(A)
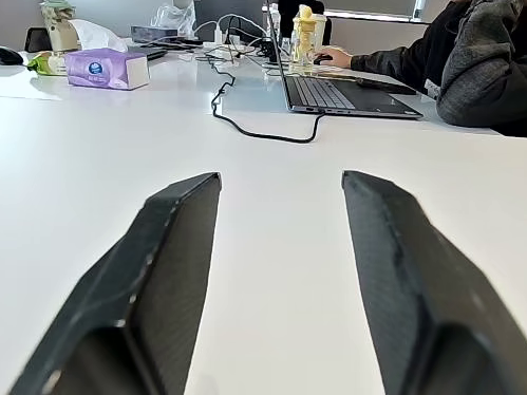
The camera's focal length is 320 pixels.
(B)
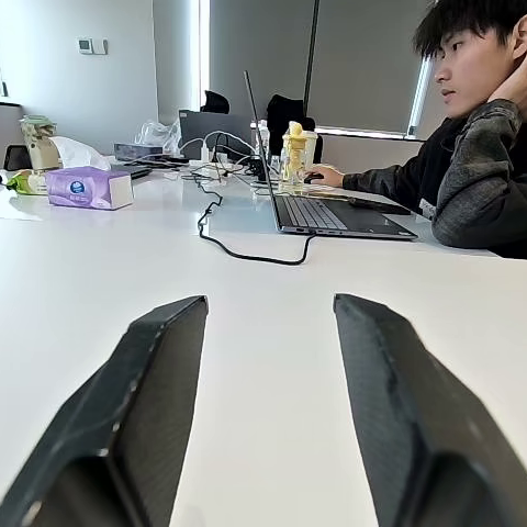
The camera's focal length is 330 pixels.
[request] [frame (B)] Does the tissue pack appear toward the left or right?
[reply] left
